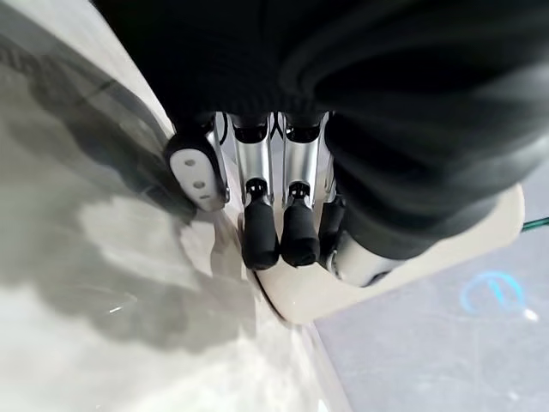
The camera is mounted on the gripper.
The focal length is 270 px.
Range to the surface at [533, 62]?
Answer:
1.6 in
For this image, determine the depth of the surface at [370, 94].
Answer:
2.1 in
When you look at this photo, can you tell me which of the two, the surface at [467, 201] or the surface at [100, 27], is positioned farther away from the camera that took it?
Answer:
The surface at [100, 27]
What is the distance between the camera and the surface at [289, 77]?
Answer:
2.5 in
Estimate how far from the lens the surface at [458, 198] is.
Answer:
2.3 in
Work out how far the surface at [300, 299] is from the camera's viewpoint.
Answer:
7.0 in
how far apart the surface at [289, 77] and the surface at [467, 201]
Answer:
1.9 in
